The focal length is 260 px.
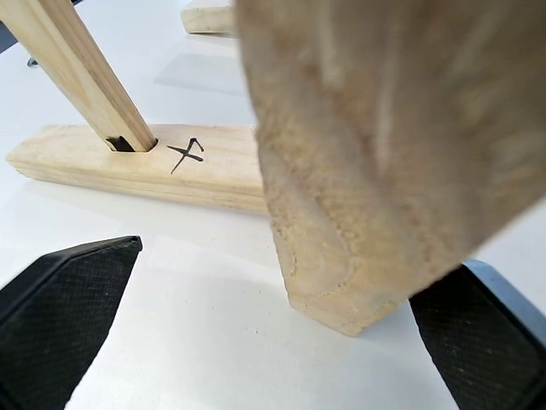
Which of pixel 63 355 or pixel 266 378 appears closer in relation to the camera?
pixel 63 355

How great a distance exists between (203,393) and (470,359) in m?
0.095

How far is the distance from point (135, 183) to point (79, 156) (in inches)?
1.79

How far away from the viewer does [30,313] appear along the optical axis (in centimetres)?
5.5

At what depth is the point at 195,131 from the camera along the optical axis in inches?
6.05

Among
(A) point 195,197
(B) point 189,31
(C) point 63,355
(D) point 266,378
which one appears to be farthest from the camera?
(B) point 189,31

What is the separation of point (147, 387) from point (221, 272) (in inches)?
2.22

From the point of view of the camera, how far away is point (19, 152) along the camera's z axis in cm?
17.8

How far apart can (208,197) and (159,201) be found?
0.139ft

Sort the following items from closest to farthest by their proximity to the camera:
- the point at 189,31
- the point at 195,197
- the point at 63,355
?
1. the point at 63,355
2. the point at 195,197
3. the point at 189,31

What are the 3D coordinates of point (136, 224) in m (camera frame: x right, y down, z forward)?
(-0.083, 0.000, 0.158)

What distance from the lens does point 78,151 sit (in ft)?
0.543

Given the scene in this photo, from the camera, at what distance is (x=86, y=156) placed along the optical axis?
0.529 ft

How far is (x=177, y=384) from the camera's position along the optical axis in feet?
0.356

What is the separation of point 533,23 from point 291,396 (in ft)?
0.473

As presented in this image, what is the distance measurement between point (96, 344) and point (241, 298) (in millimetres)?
61

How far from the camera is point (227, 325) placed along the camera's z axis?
11.9cm

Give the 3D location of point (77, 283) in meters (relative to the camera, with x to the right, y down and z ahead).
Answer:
(-0.051, 0.015, 0.067)

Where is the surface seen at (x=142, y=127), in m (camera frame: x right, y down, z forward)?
(-0.073, -0.054, 0.146)

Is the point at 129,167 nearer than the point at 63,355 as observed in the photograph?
No

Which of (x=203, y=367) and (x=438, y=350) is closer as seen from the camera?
(x=438, y=350)

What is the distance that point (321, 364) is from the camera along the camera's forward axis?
104 mm

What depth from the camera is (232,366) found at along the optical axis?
0.359ft
